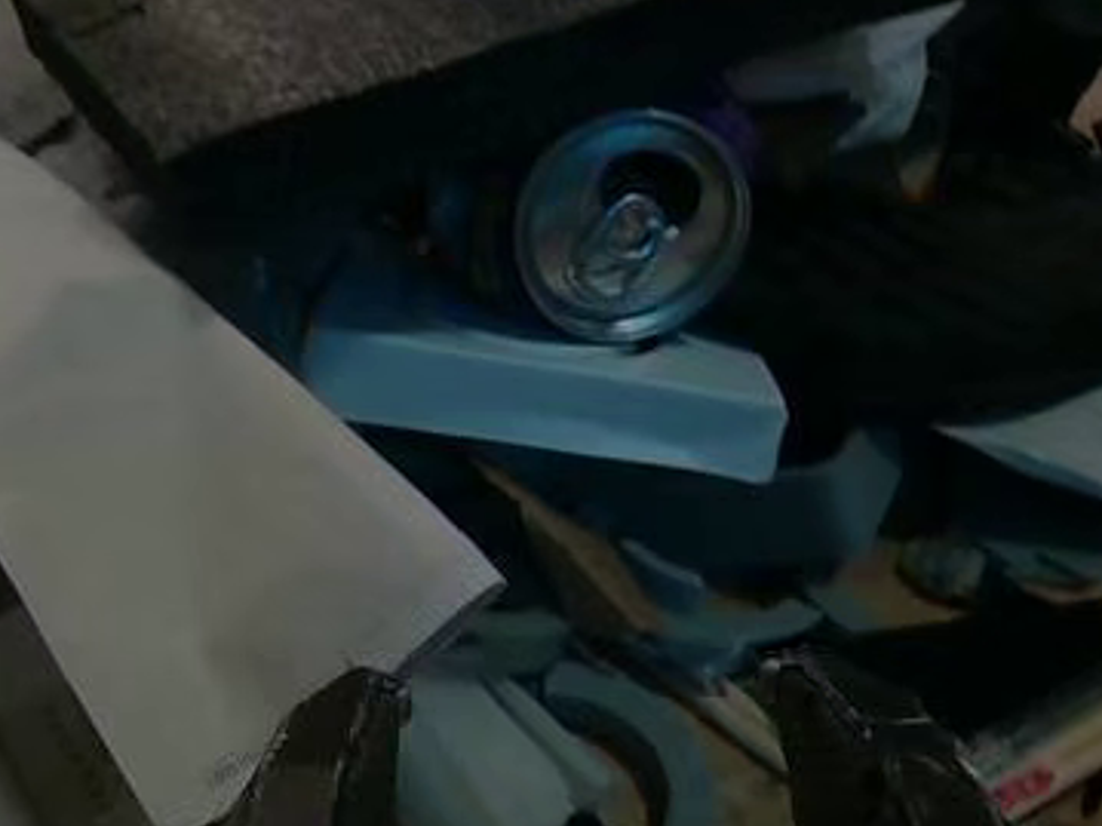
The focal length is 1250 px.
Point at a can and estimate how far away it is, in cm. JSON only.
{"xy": [633, 213], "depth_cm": 26.8}
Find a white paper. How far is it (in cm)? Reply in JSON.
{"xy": [204, 545], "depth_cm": 18.6}
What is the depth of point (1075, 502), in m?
0.317
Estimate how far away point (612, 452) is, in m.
0.272
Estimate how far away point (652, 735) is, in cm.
26.4
